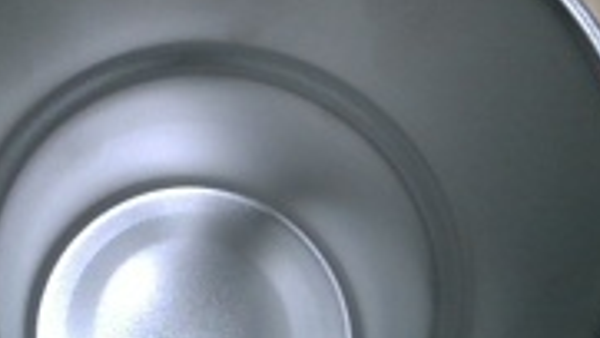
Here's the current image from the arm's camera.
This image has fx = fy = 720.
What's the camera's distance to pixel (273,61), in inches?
3.9 in.

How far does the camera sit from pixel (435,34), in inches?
3.5 in.

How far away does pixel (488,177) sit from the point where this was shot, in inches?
3.5 in.

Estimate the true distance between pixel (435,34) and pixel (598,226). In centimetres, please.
2.8 cm.

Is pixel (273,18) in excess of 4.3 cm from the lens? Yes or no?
Yes.

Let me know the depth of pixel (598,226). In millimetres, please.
74 mm.

